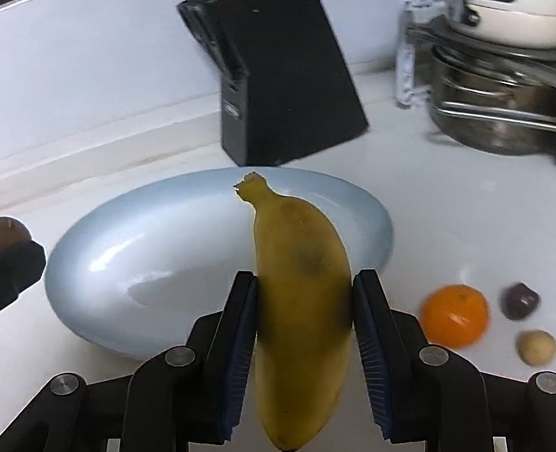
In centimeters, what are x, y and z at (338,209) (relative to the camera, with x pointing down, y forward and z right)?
(-1.5, 36.3, 5.6)

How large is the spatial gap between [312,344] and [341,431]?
14.9cm

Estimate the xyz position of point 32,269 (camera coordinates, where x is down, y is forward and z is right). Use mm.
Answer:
(20, 135, -98)

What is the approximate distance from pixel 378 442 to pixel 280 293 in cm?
16.0

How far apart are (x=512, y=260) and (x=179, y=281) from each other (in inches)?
11.33

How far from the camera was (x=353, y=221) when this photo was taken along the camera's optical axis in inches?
13.74

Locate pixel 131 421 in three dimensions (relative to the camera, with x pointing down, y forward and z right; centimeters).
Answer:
(3.5, 6.0, -2.6)

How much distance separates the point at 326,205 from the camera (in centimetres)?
37.1

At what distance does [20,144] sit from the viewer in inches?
16.88

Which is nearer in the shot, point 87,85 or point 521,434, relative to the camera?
point 521,434

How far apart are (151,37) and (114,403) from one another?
1.466 feet

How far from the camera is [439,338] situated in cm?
23.8

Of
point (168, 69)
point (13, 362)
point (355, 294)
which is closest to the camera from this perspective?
point (355, 294)

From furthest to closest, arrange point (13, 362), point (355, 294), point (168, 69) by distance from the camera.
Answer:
point (168, 69), point (13, 362), point (355, 294)

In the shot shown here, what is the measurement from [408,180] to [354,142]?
0.100 meters

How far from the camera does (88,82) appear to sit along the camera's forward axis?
1.375 ft

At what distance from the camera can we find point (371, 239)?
32.4cm

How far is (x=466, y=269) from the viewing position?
0.302m

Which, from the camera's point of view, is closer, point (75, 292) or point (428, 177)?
point (75, 292)

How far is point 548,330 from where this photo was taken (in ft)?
0.790

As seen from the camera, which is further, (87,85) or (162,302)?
(87,85)

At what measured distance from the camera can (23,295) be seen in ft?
1.070

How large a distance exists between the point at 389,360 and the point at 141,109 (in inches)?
18.48
